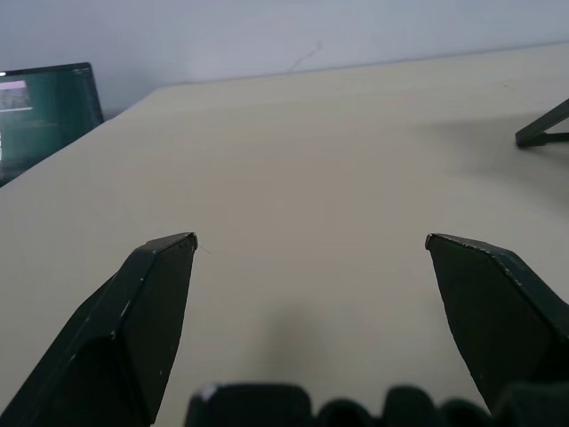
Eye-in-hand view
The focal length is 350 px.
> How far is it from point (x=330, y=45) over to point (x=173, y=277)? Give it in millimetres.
639 mm
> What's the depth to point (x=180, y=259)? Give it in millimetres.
90 mm
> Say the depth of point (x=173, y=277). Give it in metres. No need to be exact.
0.08 m
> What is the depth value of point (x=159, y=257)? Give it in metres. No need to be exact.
0.08 m
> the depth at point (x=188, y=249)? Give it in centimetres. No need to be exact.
10 cm
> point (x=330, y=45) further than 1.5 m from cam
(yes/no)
no
